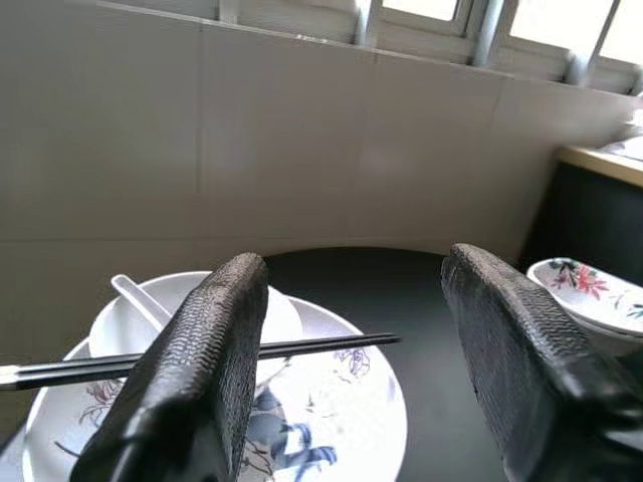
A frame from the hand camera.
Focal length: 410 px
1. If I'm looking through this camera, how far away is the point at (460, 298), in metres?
Depth: 0.093 m.
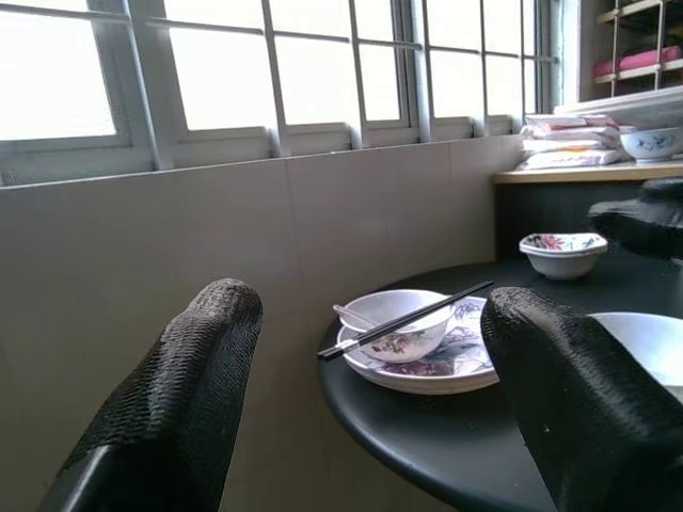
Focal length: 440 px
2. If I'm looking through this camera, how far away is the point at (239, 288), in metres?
Depth: 0.096 m.
